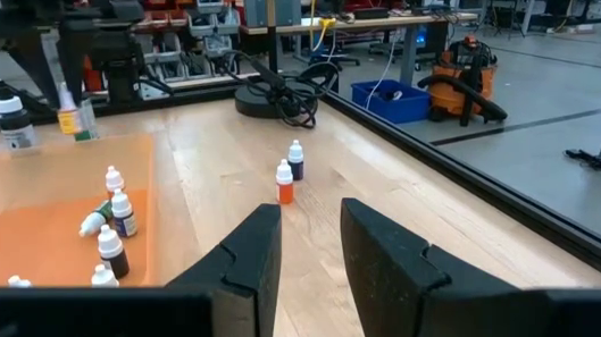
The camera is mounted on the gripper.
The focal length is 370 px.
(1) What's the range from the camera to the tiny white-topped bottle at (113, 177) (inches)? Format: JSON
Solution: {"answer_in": 14.3}
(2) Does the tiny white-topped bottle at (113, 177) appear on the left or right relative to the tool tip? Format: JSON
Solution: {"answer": "left"}
